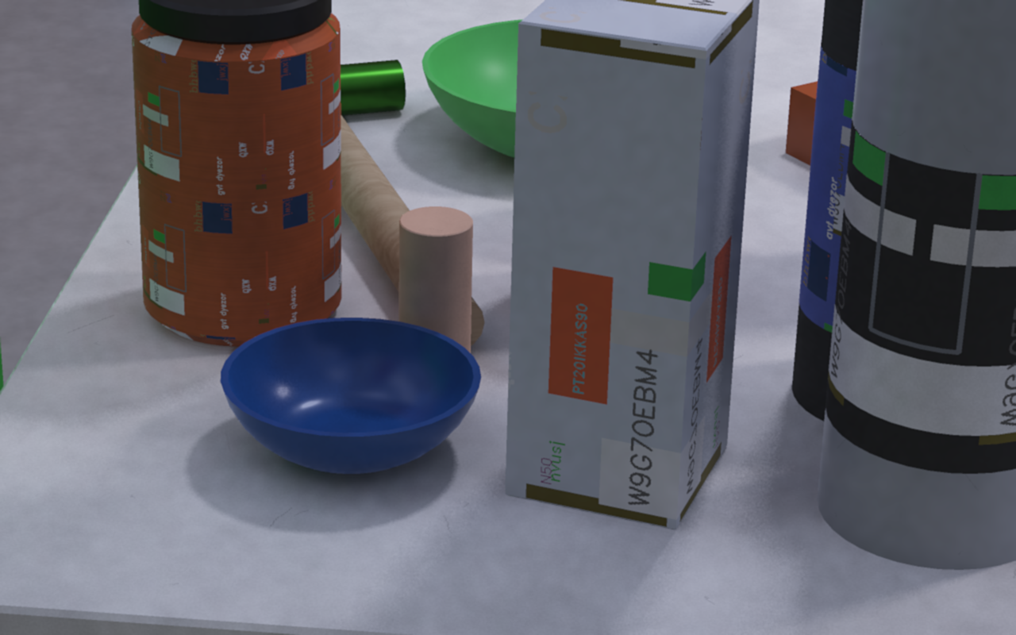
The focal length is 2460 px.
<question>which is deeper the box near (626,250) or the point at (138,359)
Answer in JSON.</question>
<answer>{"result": "point at (138,359)"}</answer>
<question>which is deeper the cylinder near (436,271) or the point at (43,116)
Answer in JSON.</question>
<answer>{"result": "point at (43,116)"}</answer>
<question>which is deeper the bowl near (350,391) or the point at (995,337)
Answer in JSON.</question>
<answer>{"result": "bowl near (350,391)"}</answer>
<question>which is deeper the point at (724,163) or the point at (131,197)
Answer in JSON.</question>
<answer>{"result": "point at (131,197)"}</answer>
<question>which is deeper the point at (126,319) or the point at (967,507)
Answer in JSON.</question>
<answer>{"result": "point at (126,319)"}</answer>
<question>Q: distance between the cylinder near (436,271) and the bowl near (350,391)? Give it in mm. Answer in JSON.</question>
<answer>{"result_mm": 60}</answer>
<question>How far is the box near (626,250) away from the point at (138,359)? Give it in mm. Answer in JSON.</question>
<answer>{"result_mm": 254}</answer>
